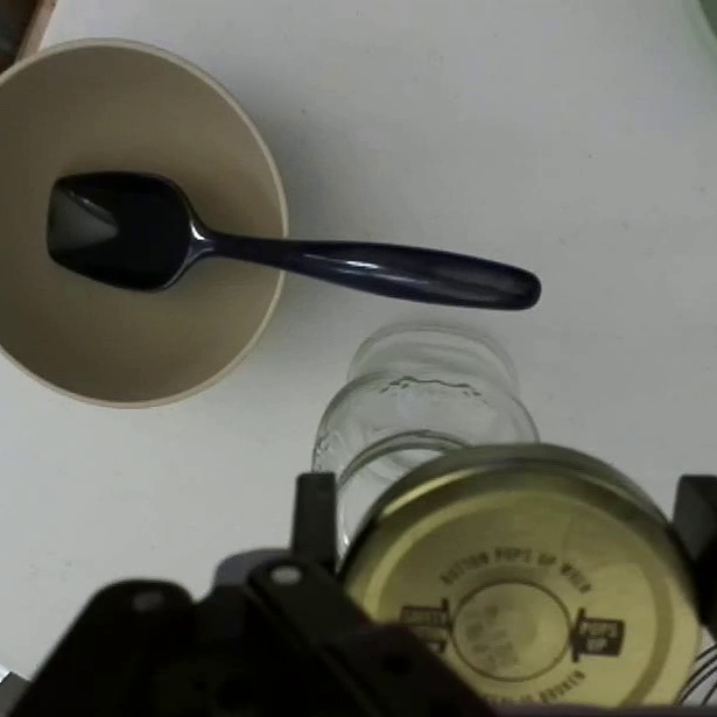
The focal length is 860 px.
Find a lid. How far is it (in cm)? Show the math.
Position in the image: (513, 631)
Opposite edges: (401, 479), (686, 679)
Size in the image = sqrt((686 - 401)**2 + (679 - 479)**2) = 348 px
Real size ~ 6.1 cm
Depth = focal length * real size / size in the image = 860 * 6.1 / 348 = 15.1 cm
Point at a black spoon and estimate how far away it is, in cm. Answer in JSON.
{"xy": [309, 253], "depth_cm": 31.9}
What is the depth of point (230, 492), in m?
0.449
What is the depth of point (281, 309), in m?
0.420
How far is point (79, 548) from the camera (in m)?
0.468
